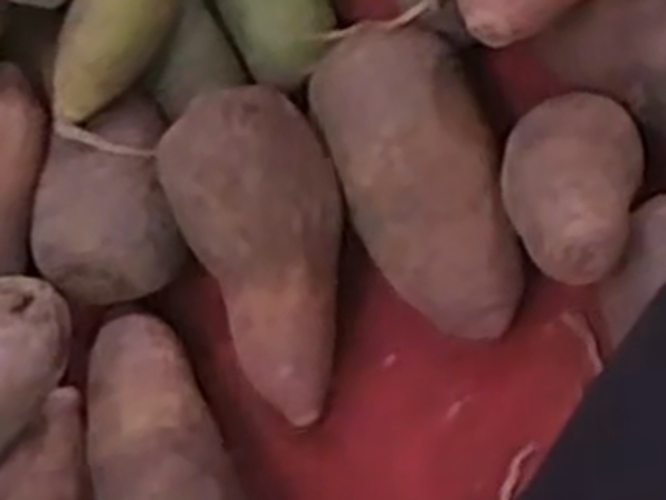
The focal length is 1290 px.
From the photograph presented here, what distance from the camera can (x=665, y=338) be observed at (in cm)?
38.1

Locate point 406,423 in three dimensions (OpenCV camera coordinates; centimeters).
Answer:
(3.9, 9.2, 68.4)

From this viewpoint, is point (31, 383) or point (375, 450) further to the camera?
point (375, 450)

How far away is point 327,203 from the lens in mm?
649

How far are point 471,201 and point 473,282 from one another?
41 mm

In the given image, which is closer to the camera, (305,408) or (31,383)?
(31,383)

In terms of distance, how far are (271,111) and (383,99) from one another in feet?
0.184

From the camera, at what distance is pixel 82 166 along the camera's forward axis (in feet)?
2.205

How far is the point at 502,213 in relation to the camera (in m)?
0.641

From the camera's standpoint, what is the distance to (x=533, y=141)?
24.62 inches

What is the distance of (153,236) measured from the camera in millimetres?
658

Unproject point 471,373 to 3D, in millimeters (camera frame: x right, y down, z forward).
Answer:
(74, 66, 686)

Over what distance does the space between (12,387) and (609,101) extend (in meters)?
0.317

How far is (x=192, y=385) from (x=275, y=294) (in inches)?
2.45

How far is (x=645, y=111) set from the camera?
2.180ft

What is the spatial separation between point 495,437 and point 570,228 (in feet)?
0.515

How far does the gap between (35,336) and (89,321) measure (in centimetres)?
9.8

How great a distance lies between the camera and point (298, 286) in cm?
65.0

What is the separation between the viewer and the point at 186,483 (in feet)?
2.028

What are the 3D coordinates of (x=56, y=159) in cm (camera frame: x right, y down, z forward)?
(-14.0, -4.6, 68.2)
